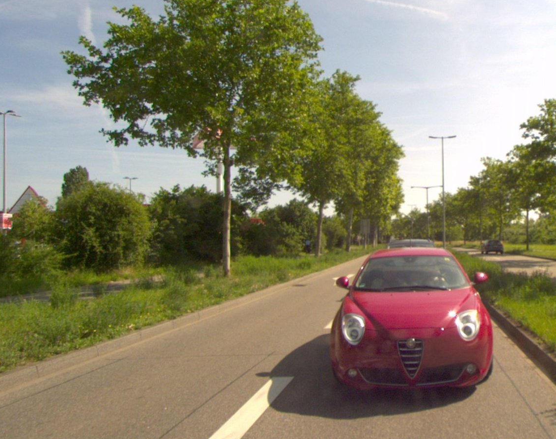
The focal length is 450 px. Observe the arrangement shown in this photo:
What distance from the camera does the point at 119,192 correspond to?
926 inches

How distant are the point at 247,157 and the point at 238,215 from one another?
16.3 m

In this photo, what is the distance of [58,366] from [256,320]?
4.23 m

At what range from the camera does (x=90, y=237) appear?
825 inches

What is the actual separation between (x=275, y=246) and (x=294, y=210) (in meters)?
11.0

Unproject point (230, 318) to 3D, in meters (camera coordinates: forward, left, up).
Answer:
(10.88, 0.93, -2.26)

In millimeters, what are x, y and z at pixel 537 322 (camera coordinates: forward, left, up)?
(6003, -3950, -1591)

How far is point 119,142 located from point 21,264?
6.88 meters

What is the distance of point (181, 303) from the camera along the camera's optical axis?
1136cm

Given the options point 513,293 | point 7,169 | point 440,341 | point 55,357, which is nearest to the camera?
point 440,341

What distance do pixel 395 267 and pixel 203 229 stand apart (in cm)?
2683

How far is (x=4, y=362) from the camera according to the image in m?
6.85

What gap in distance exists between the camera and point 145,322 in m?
9.46

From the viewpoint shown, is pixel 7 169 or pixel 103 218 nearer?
pixel 103 218

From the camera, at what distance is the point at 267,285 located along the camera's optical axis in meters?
15.0

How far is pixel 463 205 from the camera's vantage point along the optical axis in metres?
68.4

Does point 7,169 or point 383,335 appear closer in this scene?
point 383,335

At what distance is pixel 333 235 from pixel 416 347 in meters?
71.0

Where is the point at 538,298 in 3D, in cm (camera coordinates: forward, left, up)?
(788, -518, -158)

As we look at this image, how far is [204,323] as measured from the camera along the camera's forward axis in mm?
10337

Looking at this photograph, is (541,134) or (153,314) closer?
(153,314)

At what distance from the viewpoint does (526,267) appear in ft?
72.9

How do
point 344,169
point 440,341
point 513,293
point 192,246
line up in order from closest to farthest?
point 440,341
point 513,293
point 344,169
point 192,246
